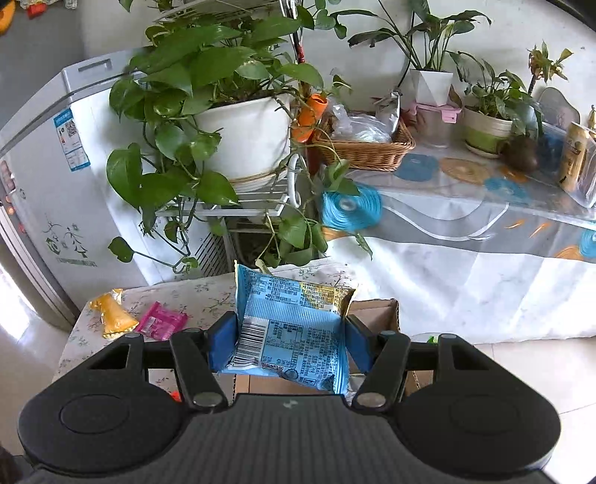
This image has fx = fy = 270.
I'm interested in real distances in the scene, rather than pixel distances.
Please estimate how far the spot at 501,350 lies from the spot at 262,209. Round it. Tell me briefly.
71cm or so.
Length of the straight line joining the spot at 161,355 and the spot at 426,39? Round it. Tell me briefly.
~73cm
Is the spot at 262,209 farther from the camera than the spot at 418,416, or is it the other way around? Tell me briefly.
My answer is the spot at 262,209.
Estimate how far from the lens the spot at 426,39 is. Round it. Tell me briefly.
Somewhere near 43cm.
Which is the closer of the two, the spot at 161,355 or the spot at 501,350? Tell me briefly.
The spot at 161,355 is nearer the lens.
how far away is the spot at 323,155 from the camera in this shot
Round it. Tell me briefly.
47cm or so.
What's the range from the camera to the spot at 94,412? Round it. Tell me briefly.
The depth is 4cm.
